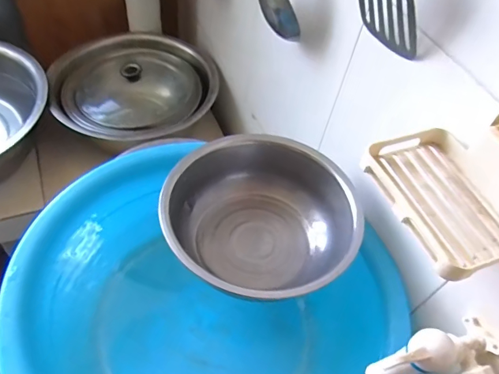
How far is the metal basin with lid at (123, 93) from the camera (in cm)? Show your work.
Endpoints: (49, 86), (219, 86)
Actual size ≈ 35.5 cm
Apparent size = 219 - 49 = 170 px
Focal length ≈ 410 px
Distance from the camera = focal length · actual size / apparent size = 410 · 35.5 / 170 = 85.6 cm
